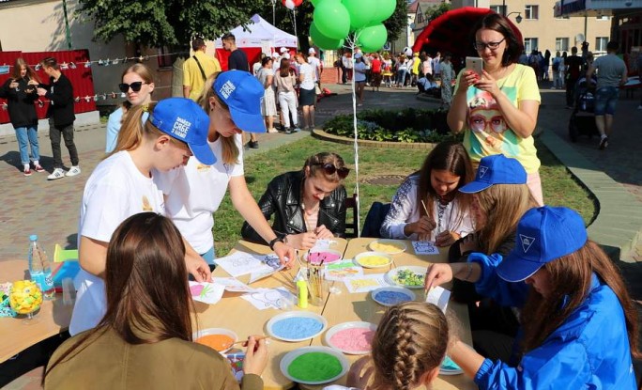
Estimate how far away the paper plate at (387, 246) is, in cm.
359.2
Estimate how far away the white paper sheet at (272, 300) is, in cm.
285.4
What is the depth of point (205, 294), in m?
2.770
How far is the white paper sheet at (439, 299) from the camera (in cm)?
248.2
